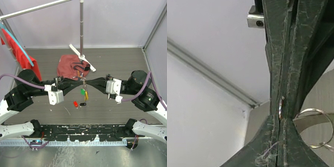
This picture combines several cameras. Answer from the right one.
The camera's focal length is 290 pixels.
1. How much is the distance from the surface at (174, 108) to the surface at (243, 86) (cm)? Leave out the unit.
27.4
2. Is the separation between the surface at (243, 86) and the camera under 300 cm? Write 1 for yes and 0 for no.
1
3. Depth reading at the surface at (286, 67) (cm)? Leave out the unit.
15.7
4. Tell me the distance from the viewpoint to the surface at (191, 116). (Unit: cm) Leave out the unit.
93.4
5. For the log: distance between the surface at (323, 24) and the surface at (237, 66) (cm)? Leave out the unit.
82.9
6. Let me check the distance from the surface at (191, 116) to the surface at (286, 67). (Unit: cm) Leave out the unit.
81.1
